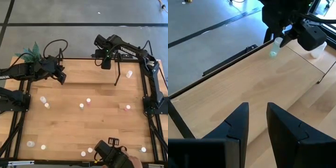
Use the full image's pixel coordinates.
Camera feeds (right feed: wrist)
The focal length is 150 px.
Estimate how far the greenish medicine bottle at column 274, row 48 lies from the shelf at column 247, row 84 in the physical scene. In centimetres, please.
14.0 centimetres

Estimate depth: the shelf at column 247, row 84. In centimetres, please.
41.1 centimetres

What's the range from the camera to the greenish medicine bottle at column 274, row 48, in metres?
0.453 metres

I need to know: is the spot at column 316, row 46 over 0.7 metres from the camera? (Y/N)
N

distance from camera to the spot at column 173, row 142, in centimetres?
3.5 centimetres

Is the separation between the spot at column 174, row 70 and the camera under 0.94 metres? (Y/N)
N

